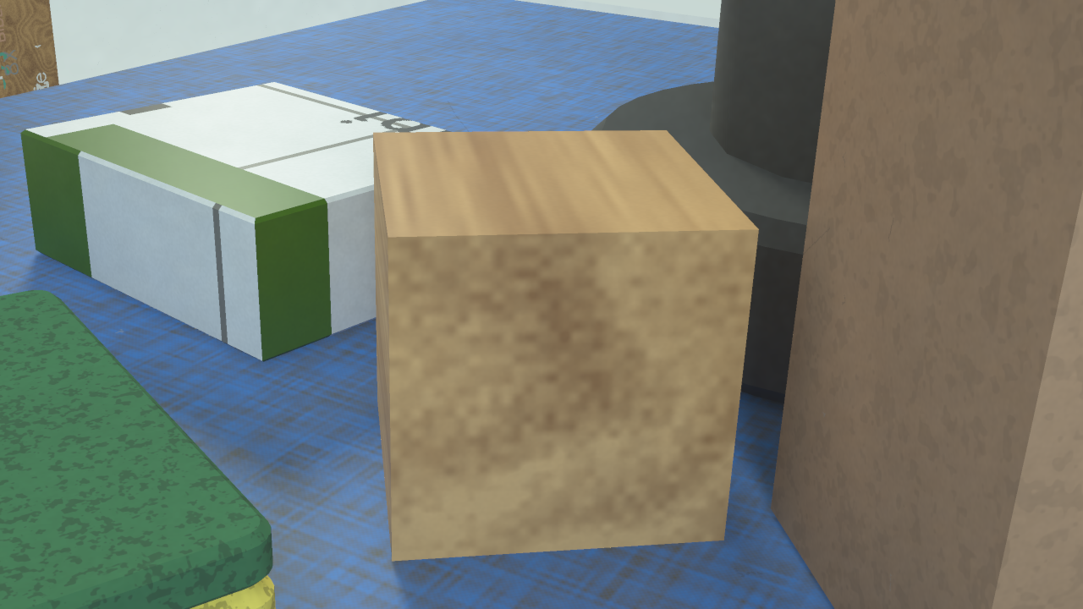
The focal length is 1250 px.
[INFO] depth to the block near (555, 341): 17.1 cm
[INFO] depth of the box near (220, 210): 23.3 cm
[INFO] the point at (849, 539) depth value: 16.8 cm
